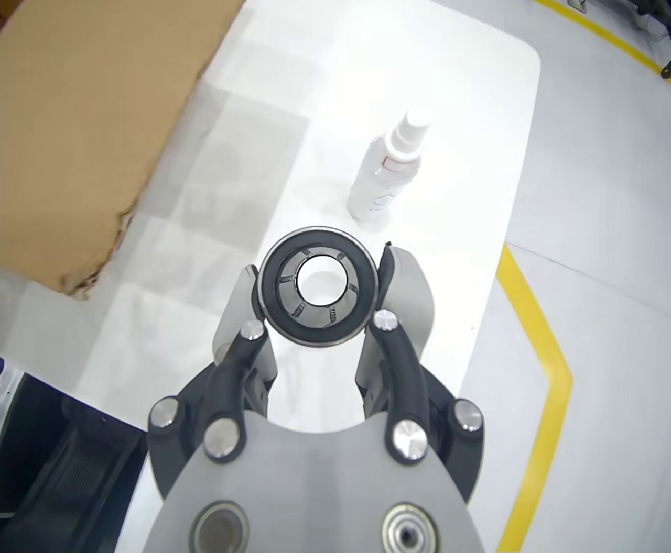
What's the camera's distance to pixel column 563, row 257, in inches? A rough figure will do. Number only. 35
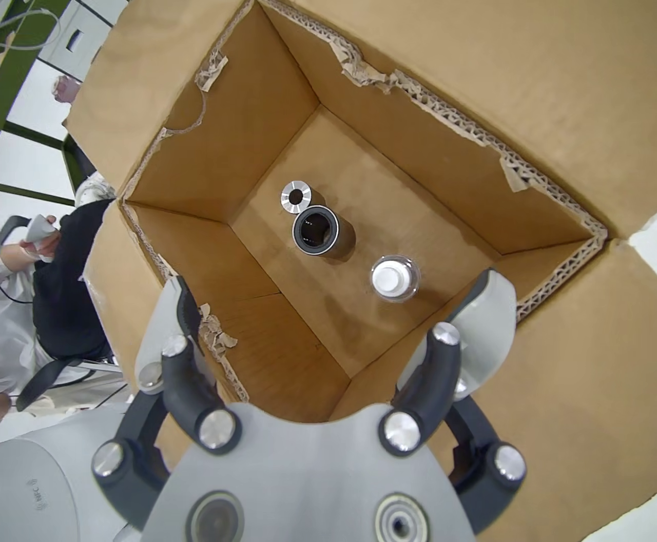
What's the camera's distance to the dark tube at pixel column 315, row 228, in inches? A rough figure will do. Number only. 10
